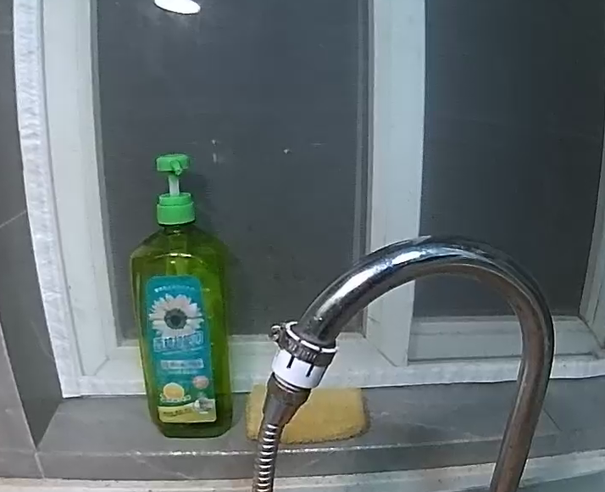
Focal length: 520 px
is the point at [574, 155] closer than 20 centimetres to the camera no
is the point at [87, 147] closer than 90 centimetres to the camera yes
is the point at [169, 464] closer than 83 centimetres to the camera yes
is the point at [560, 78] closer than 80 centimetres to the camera yes
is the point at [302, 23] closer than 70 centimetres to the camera yes
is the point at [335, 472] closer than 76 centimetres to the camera yes
